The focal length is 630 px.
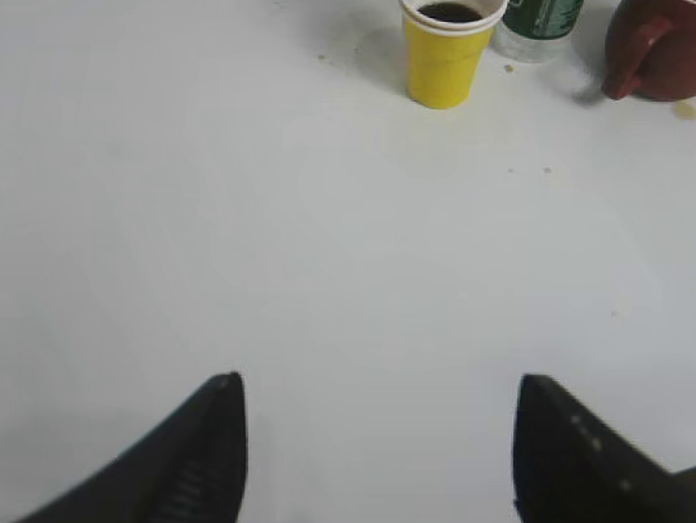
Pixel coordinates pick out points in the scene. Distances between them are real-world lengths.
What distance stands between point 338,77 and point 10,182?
239 mm

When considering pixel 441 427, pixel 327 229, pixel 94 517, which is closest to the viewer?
pixel 94 517

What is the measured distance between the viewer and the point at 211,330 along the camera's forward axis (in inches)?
14.64

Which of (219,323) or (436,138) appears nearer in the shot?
(219,323)

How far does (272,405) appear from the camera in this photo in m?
0.349

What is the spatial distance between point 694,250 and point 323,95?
0.904 feet

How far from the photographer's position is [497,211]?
41.8 cm

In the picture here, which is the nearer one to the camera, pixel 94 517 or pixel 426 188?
pixel 94 517

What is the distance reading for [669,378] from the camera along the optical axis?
35.8 centimetres

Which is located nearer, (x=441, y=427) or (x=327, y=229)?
(x=441, y=427)

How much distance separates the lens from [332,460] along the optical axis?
1.097ft

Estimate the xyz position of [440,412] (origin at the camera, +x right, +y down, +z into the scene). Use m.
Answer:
(0.051, 0.083, 0.348)

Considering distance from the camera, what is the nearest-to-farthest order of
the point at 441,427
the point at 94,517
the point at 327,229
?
1. the point at 94,517
2. the point at 441,427
3. the point at 327,229

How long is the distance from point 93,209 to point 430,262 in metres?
0.220

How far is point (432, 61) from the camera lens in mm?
425

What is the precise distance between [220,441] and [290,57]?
0.435 metres

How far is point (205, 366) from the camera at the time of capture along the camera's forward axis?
0.361 meters

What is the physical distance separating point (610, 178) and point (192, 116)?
11.75 inches

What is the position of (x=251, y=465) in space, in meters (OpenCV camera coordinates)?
(-0.050, 0.106, 0.333)

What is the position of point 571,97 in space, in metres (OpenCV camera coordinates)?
(0.170, -0.124, 0.475)

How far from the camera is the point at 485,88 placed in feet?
1.575

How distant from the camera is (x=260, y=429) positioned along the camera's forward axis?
343 mm

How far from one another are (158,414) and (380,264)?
0.505 ft
